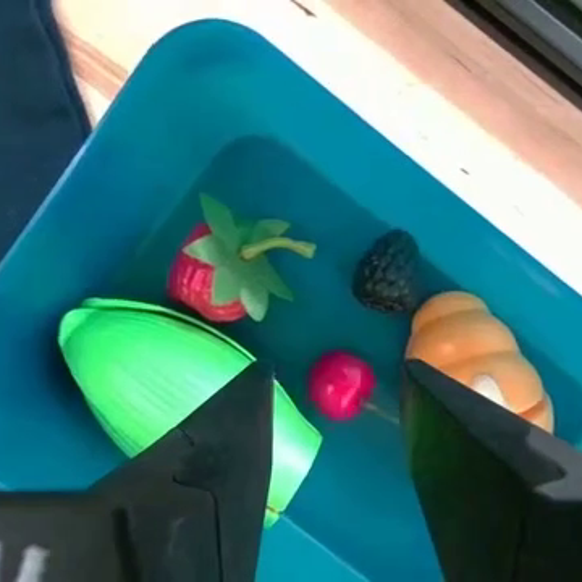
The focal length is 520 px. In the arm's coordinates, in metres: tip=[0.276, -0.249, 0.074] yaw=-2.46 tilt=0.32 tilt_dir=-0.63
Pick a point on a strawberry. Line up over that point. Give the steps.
Strawberry: at (210, 277)
Going straight down, the gripper lands at: (339, 332)
Offset right in the image ≈ -0.039 m
Offset up in the image ≈ 0.020 m
Image right, in the arm's axes = (cos(yaw), sin(yaw)) = (cos(-2.46), sin(-2.46)) = (-0.777, -0.630)
Image up, in the arm's axes = (-sin(yaw), cos(yaw)) = (0.630, -0.777)
Move = offset right · image right + offset up · image up = -0.039 · (-0.777, -0.630) + 0.020 · (0.630, -0.777) = (0.043, 0.009) m
Target = tip + move = (0.276, -0.249) + (0.043, 0.009) = (0.319, -0.240) m
Distance to move = √(0.043² + 0.009²) = 0.044 m
Lined up to begin with (within 0.02 m)? 0.044 ≥ 0.02, so no
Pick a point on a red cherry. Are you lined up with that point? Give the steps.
Red cherry: at (335, 385)
Going straight down, the gripper lands at: (339, 332)
Offset right in the image ≈ -0.001 m
Offset up in the image ≈ -0.017 m
Image right, in the arm's axes = (cos(yaw), sin(yaw)) = (cos(-2.46), sin(-2.46)) = (-0.777, -0.630)
Image up, in the arm's axes = (-sin(yaw), cos(yaw)) = (0.630, -0.777)
Move = offset right · image right + offset up · image up = -0.001 · (-0.777, -0.630) + (-0.017) · (0.630, -0.777) = (-0.010, 0.014) m
Target = tip + move = (0.276, -0.249) + (-0.010, 0.014) = (0.266, -0.235) m
Distance to move = √((-0.010)² + 0.014²) = 0.017 m
Lined up (within 0.02 m)? 0.017 < 0.02, so yes
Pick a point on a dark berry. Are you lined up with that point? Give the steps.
Dark berry: at (385, 270)
Going straight down, the gripper lands at: (339, 332)
Offset right in the image ≈ 0.014 m
Offset up in the image ≈ 0.022 m
Image right, in the arm's axes = (cos(yaw), sin(yaw)) = (cos(-2.46), sin(-2.46)) = (-0.777, -0.630)
Image up, in the arm's axes = (-sin(yaw), cos(yaw)) = (0.630, -0.777)
Move = offset right · image right + offset up · image up = 0.014 · (-0.777, -0.630) + 0.022 · (0.630, -0.777) = (0.003, -0.026) m
Target = tip + move = (0.276, -0.249) + (0.003, -0.026) = (0.279, -0.275) m
Distance to move = √(0.003² + (-0.026)²) = 0.026 m
Lined up (within 0.02 m)? 0.026 ≥ 0.02, so no
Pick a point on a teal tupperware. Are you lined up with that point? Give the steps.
Teal tupperware: at (8, 380)
Going straight down, the gripper lands at: (339, 332)
Offset right in the image ≈ -0.098 m
Offset up in the image ≈ -0.011 m
Image right, in the arm's axes = (cos(yaw), sin(yaw)) = (cos(-2.46), sin(-2.46)) = (-0.777, -0.630)
Image up, in the arm's axes = (-sin(yaw), cos(yaw)) = (0.630, -0.777)
Move = offset right · image right + offset up · image up = -0.098 · (-0.777, -0.630) + (-0.011) · (0.630, -0.777) = (0.069, 0.070) m
Target = tip + move = (0.276, -0.249) + (0.069, 0.070) = (0.345, -0.179) m
Distance to move = √(0.069² + 0.070²) = 0.098 m
Lined up (within 0.02 m)? 0.098 ≥ 0.02, so no
